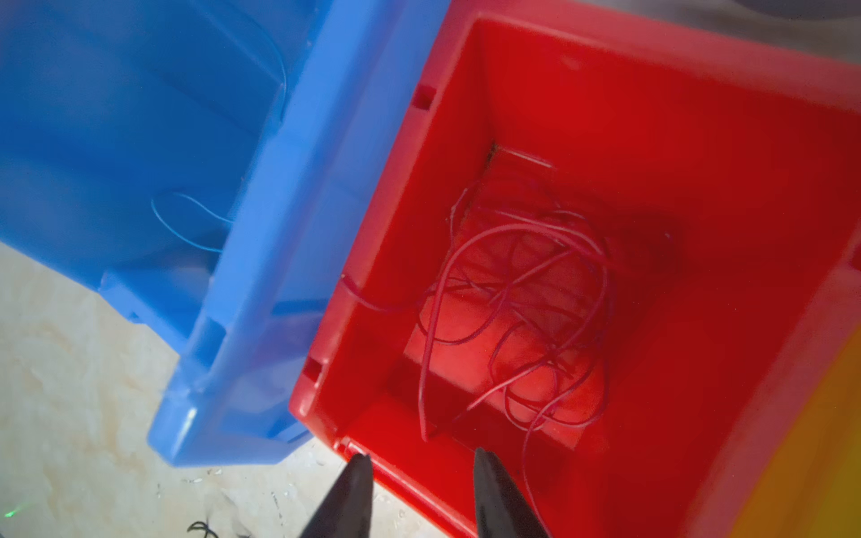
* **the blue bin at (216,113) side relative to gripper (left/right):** Left
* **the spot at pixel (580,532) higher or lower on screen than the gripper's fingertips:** Lower
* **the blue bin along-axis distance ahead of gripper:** 0.126m
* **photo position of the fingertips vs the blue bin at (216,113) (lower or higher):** Lower
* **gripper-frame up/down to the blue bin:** Up: 0.094m
